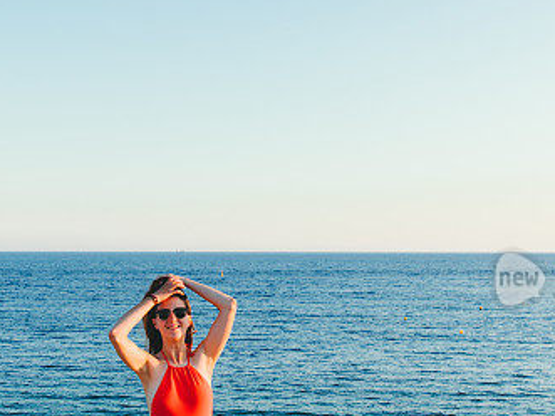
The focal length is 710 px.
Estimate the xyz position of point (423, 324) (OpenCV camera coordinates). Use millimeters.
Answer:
(12010, 9984, 60225)

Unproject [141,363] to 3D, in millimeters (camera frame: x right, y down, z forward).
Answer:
(-985, 1131, 4954)

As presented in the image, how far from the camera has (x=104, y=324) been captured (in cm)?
5565

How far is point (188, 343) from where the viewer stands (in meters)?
5.34

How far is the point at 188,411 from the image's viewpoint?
4965 millimetres

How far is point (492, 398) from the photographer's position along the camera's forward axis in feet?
98.2

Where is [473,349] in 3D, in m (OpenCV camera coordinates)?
(11.98, 8.95, 44.73)

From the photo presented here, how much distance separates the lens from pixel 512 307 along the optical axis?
267ft

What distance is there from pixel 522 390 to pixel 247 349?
16050 mm

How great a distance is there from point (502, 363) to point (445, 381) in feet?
23.7

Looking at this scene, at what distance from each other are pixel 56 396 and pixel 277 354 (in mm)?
15561

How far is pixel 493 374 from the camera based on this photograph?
35.6 meters

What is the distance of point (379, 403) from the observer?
28341 mm

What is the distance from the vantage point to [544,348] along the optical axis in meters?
46.2

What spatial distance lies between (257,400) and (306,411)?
2597 mm

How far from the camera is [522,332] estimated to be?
180 feet

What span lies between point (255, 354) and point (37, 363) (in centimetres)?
1221
